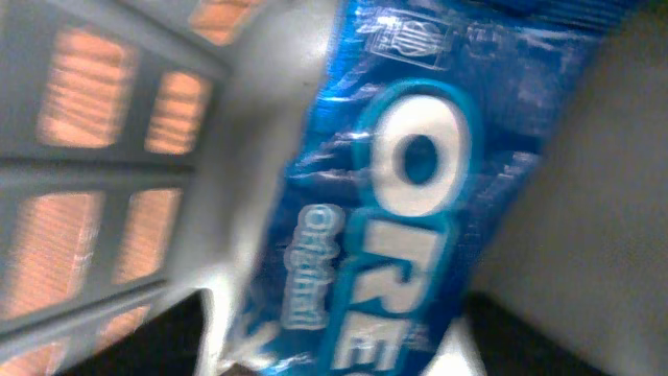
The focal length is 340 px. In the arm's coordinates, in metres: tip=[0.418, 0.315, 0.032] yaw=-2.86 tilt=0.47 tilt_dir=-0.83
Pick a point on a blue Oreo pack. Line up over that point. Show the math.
Blue Oreo pack: at (453, 72)
Spot straight below the gripper: (333, 308)
Gap right in the picture ≈ 0.030 m
Gap up in the picture ≈ 0.060 m
Picture right, in the arm's axes = (cos(yaw), sin(yaw)) = (cos(-2.86), sin(-2.86)) = (-0.961, -0.278)
Picture up, in the arm's axes = (-sin(yaw), cos(yaw)) = (0.278, -0.961)
Move = gap right · picture right + gap up · picture up = 0.030 · (-0.961, -0.278) + 0.060 · (0.278, -0.961) = (-0.012, -0.066) m
New position = tip + move = (0.418, 0.315) + (-0.012, -0.066) = (0.406, 0.249) m
Distance to move = √((-0.012)² + (-0.066)²) = 0.067 m
Already lined up (within 0.02 m)? 0.067 ≥ 0.02, so no
